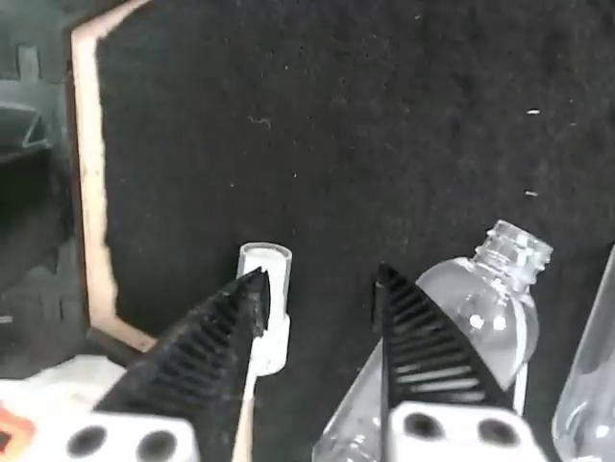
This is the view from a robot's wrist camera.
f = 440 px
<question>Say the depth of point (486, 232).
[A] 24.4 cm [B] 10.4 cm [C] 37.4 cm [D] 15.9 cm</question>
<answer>[D]</answer>
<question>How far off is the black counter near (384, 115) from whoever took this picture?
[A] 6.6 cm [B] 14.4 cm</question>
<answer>[B]</answer>
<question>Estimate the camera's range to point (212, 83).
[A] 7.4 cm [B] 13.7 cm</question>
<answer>[B]</answer>
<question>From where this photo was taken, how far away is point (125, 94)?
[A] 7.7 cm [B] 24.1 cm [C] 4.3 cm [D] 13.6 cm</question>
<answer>[D]</answer>
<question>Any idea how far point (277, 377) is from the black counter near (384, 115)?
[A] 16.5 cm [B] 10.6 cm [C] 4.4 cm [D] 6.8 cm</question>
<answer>[B]</answer>
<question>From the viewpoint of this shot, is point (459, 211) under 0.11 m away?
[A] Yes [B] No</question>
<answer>[B]</answer>
